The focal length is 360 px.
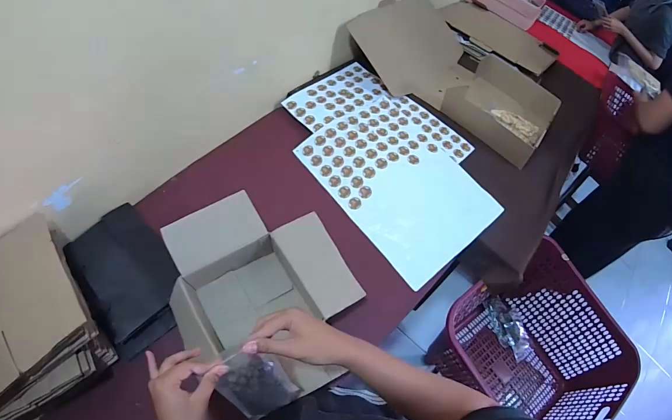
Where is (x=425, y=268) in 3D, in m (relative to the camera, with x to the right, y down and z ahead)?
(0.201, 0.132, 0.779)

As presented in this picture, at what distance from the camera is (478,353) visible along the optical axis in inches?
38.06

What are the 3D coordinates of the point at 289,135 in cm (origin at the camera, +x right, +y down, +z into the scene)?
(-12.8, -20.4, 95.8)

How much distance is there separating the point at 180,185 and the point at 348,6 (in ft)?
2.474

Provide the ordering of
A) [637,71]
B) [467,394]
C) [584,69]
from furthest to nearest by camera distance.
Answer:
[584,69] → [637,71] → [467,394]

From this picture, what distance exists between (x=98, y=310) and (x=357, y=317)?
22.00 inches

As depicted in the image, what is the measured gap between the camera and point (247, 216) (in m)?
0.662

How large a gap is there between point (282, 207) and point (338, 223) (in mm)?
137

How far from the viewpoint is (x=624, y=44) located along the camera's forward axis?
4.293ft

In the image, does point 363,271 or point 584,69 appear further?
point 584,69

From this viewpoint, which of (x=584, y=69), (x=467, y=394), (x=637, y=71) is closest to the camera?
(x=467, y=394)

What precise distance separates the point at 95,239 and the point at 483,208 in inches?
37.43

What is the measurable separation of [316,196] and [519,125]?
657 mm

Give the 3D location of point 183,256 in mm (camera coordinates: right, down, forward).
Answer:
(-284, 93, 625)

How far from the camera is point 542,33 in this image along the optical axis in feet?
4.644

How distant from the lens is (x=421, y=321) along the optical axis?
4.857ft

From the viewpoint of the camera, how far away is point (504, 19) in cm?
139.9

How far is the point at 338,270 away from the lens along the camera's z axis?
675 mm

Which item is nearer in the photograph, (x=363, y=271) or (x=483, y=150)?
(x=363, y=271)

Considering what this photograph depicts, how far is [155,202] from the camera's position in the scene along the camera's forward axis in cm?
83.0

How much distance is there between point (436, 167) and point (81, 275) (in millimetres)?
911

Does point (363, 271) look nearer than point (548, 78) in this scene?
Yes

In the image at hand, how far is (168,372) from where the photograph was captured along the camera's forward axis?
35.7 centimetres
